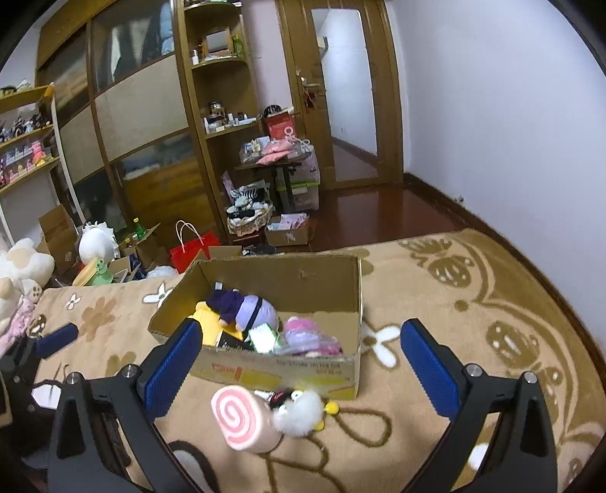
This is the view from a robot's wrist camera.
Operator: Please report the distance between the lens and the point at [440, 218].
Robot: approx. 144.3 cm
Operator: With the point at [287, 377] as zero, what's the depth of the point at [180, 81]?
Robot: approx. 71.3 cm
Operator: Compared with the point at [139, 225], is the point at [422, 83] farther from the camera? (yes/no)
Robot: yes
Operator: I need to know if the point at [142, 267] is closer than 50 cm to the camera. (yes/no)
Robot: no
Operator: What is the direct line distance between the point at [422, 83] and the point at [240, 280]?
Robot: approx. 190.0 cm
Operator: Estimate depth: the point at [240, 280].
Robot: approx. 34.3 cm
